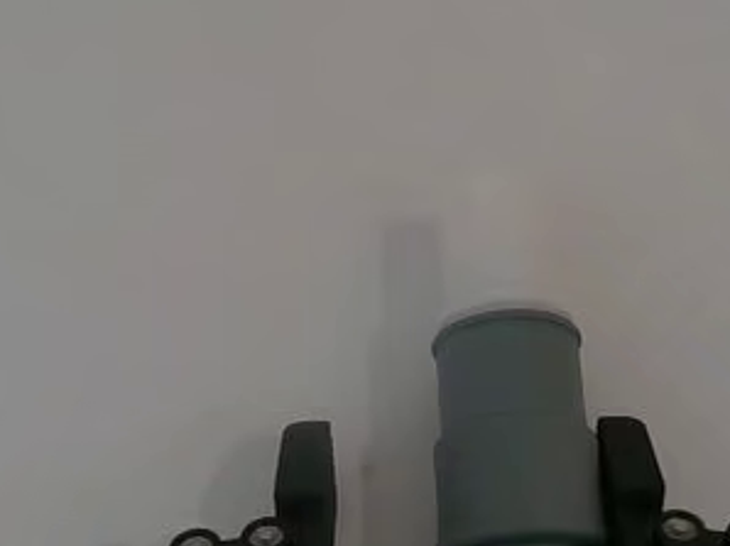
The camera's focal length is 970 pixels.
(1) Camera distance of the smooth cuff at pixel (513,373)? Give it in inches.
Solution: 6.1 in
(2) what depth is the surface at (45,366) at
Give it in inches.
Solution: 7.4 in
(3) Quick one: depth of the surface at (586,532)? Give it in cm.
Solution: 14.5 cm
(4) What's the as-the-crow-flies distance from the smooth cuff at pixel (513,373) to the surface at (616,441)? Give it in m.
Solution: 0.020 m
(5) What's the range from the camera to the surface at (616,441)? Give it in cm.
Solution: 15.2 cm
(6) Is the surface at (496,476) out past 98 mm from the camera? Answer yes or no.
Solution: yes
